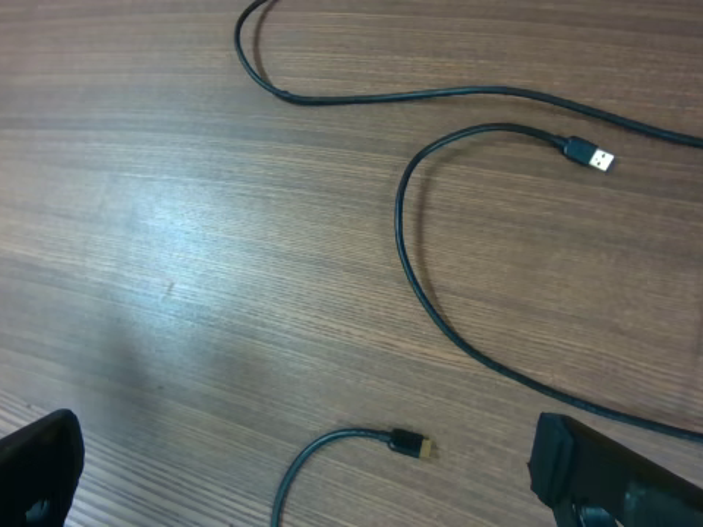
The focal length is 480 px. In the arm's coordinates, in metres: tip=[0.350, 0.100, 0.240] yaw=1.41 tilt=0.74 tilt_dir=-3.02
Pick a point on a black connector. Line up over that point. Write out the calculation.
Black connector: pixel (409, 444)
Where the gripper would land: (403, 409)
Gap right in the picture ≈ 0.004 m
Gap up in the picture ≈ -0.022 m
Picture right, in the arm's axes = (cos(yaw), sin(yaw)) = (cos(1.41), sin(1.41)) = (0.160, 0.987)
Picture up, in the arm's axes = (-sin(yaw), cos(yaw)) = (-0.987, 0.160)
Move = gap right * picture right + gap up * picture up = 0.004 * (0.160, 0.987) + (-0.022) * (-0.987, 0.160) = (0.022, 0.000) m
Goal = tip + move = (0.350, 0.100) + (0.022, 0.000) = (0.372, 0.100) m
Length of the move = sqrt(0.022^2 + 0.000^2) = 0.022 m
Lined up already (within 0.02 m)? 0.022 >= 0.02, so no
